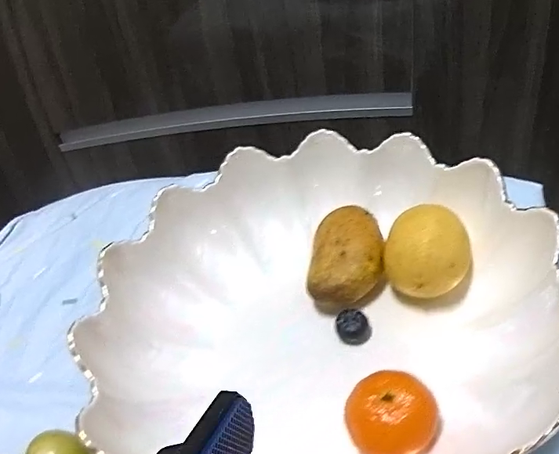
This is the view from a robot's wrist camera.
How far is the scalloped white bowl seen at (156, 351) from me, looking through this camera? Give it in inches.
11.4 in
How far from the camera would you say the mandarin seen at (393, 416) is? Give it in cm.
20.8 cm
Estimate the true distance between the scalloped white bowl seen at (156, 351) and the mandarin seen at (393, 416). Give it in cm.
15.5 cm
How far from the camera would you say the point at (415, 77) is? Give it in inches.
23.9 in
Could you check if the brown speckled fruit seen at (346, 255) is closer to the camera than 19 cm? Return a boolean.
False
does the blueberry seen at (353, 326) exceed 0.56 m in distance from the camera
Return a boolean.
False
